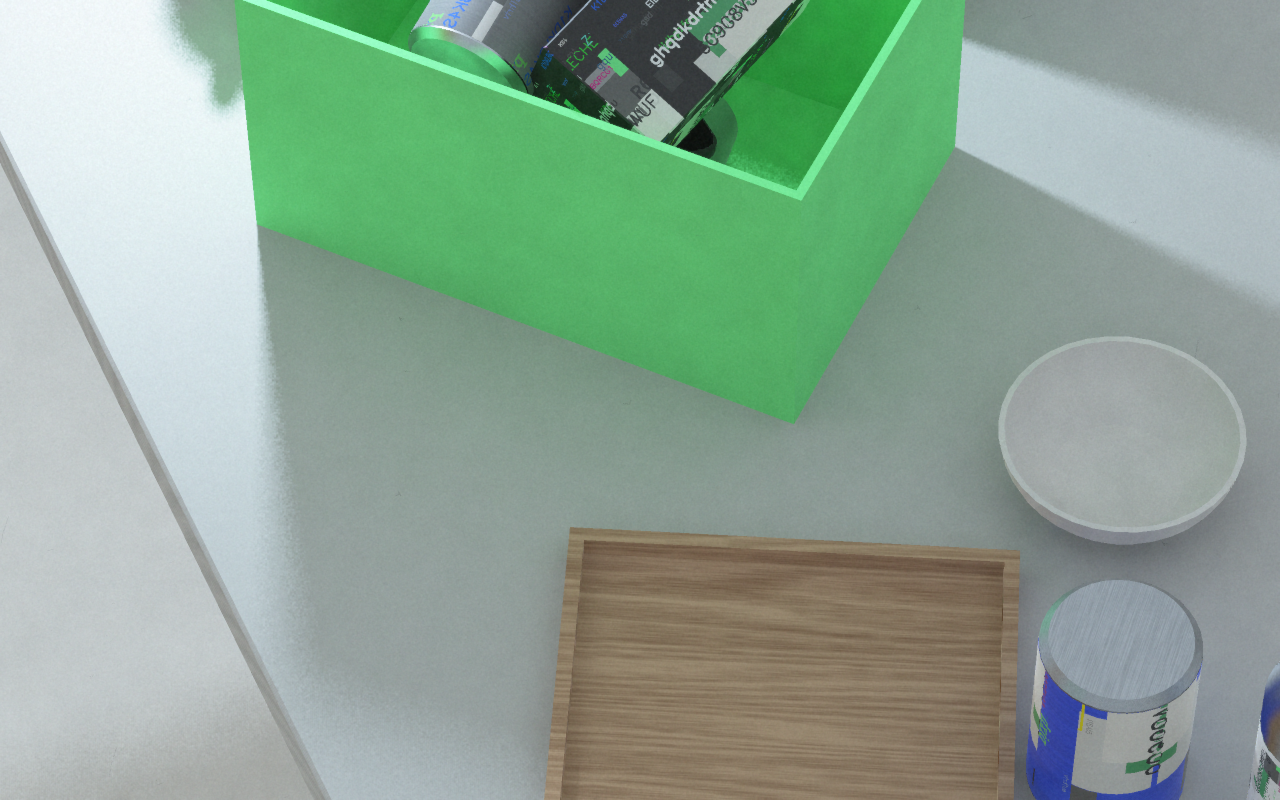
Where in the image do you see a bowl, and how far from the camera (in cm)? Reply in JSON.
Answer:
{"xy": [1121, 439], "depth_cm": 245.2}

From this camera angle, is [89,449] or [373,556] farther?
[89,449]

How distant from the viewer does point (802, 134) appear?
8.452 ft

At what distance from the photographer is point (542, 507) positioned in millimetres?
2433

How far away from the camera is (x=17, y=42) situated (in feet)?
8.600

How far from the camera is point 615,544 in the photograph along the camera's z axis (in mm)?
2404

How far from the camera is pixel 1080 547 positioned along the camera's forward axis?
2417 mm

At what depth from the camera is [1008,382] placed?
2.479 metres

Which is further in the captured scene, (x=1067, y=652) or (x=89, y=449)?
(x=89, y=449)

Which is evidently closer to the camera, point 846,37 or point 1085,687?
point 1085,687

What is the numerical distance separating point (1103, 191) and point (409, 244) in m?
0.358

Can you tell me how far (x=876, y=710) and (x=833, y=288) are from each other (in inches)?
8.65

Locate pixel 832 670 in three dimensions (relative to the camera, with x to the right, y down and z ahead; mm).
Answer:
(91, 128, 2369)

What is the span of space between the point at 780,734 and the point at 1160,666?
0.202 meters

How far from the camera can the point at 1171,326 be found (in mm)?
2501

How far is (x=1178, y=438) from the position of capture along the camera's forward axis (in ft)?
8.029

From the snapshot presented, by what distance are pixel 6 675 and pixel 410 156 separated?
1006 mm

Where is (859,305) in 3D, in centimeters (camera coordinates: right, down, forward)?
(11.0, -4.7, 250.3)
